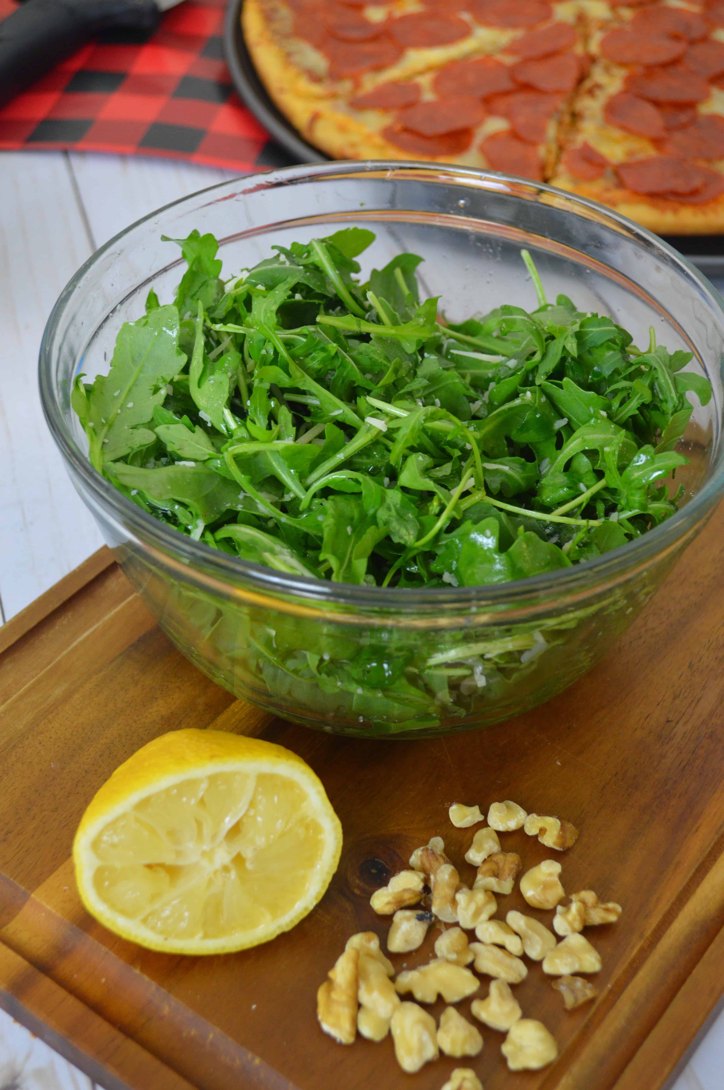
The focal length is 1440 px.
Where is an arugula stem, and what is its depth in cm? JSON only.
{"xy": [527, 511], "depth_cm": 38.7}
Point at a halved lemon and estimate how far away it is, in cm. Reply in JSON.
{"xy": [206, 843], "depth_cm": 37.7}
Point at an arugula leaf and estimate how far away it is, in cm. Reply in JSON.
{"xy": [131, 387], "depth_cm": 40.9}
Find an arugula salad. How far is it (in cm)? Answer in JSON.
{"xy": [385, 424], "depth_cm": 39.4}
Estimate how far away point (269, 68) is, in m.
0.68
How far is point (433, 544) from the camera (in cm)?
37.8
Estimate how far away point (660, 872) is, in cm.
39.4
